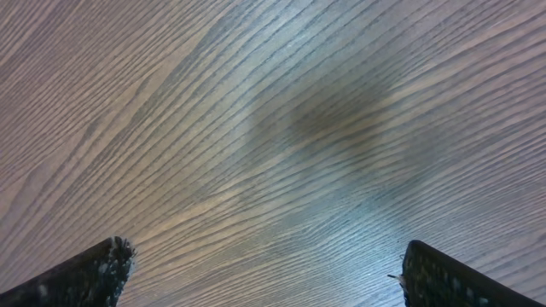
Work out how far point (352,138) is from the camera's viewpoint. 230 millimetres
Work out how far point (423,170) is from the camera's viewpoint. 226 millimetres
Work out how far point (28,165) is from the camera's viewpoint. 295 millimetres
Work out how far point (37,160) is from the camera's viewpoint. 292 millimetres
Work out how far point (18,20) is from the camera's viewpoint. 255 millimetres
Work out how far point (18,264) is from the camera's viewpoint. 335 millimetres
